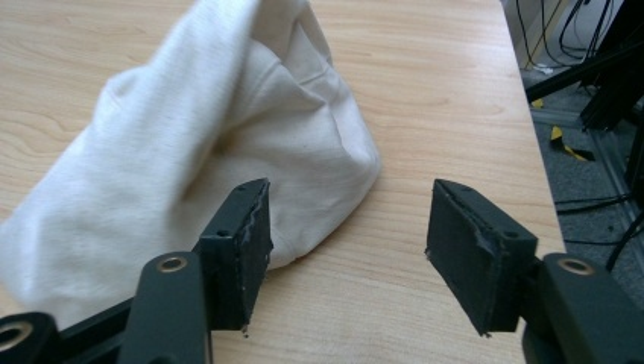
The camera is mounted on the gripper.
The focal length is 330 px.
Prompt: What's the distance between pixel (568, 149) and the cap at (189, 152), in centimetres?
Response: ~134.1cm

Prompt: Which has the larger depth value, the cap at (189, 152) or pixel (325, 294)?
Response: pixel (325, 294)

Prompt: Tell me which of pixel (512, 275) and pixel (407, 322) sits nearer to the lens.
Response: pixel (512, 275)

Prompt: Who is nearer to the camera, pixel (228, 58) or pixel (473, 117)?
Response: pixel (228, 58)

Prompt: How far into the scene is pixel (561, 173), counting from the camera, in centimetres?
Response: ~106.2cm

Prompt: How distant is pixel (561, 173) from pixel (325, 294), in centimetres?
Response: ~119.0cm

